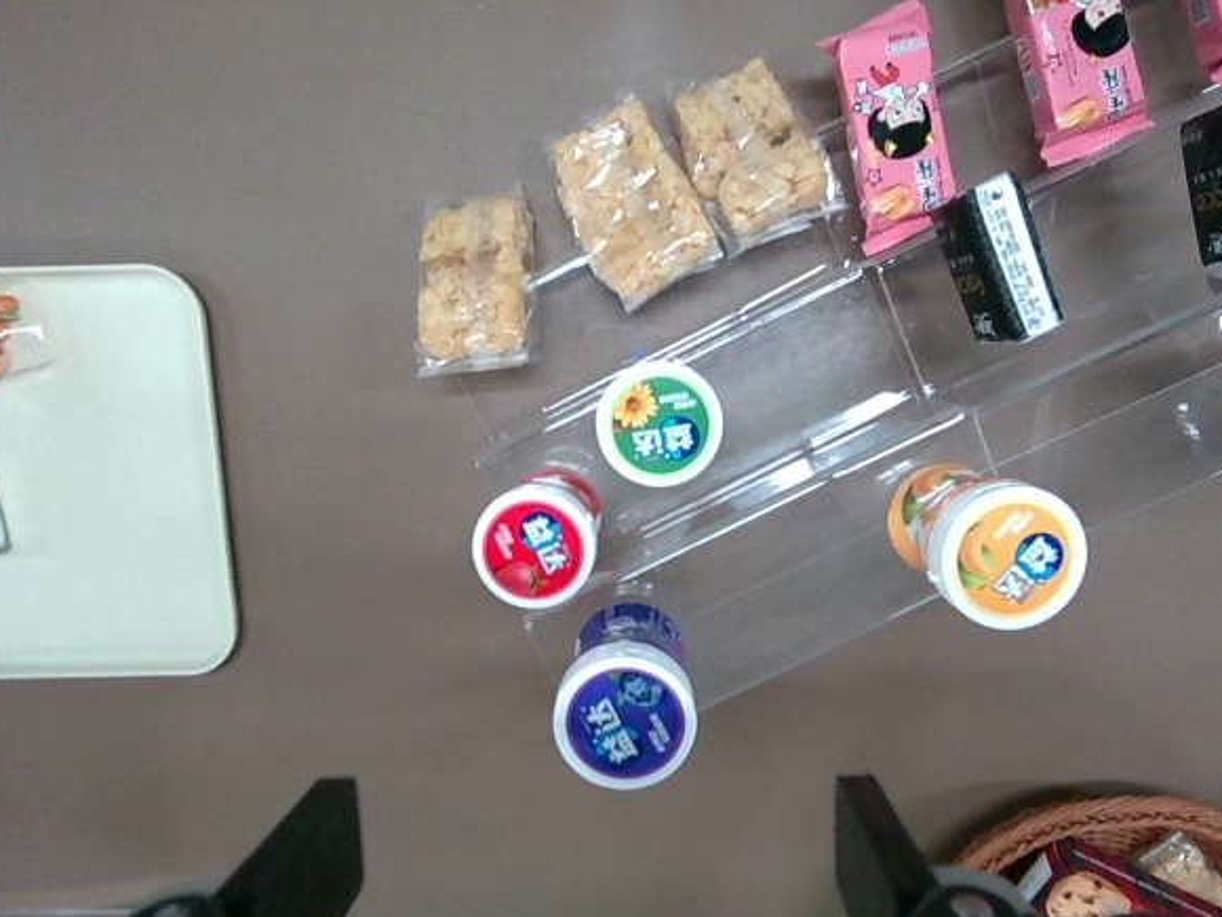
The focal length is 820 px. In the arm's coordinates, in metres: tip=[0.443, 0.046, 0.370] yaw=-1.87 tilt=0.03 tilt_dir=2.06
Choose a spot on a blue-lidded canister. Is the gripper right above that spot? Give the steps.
Blue-lidded canister: pixel (624, 711)
Where the gripper would land: (658, 498)
Offset right in the picture ≈ -0.007 m
Offset up in the picture ≈ -0.048 m
Picture right, in the arm's axes = (cos(yaw), sin(yaw)) = (cos(-1.87), sin(-1.87)) = (-0.295, -0.956)
Picture up, in the arm's axes = (-sin(yaw), cos(yaw)) = (0.956, -0.295)
Move = offset right * picture right + offset up * picture up = -0.007 * (-0.295, -0.956) + (-0.048) * (0.956, -0.295) = (-0.044, 0.021) m
Goal = tip + move = (0.443, 0.046) + (-0.044, 0.021) = (0.399, 0.067) m
Distance to move = sqrt((-0.044)^2 + 0.021^2) = 0.049 m
Lined up (within 0.02 m)? 0.049 >= 0.02, so no
